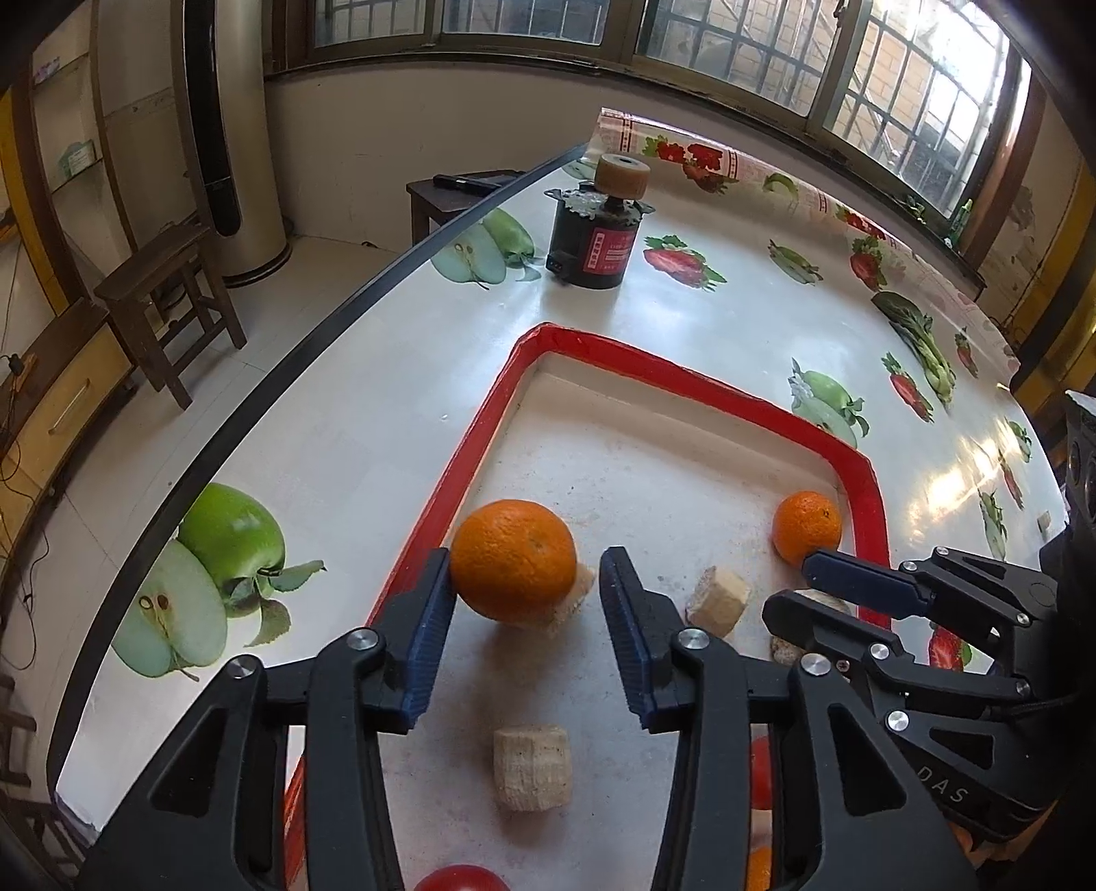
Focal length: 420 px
**A time-of-flight sensor at the camera times light round trips. Which gives the longer round trip: the cork-coloured wheel or the orange seen at (512, 561)?
A: the orange B: the cork-coloured wheel**
B

**Cropping slivers off the image's lower edge, which object is lost sooner, the cork-coloured wheel or the orange seen at (512, 561)?
A: the orange B: the cork-coloured wheel**
A

**With y measured downward from the top of the image, whose center has the lower y number, the orange seen at (512, 561) or the cork-coloured wheel?
A: the cork-coloured wheel B: the orange**
A

**If a ripple spread out evenly in all directions from the camera, which object would it pass second, the orange seen at (512, 561) or the cork-coloured wheel?
A: the orange B: the cork-coloured wheel**
B

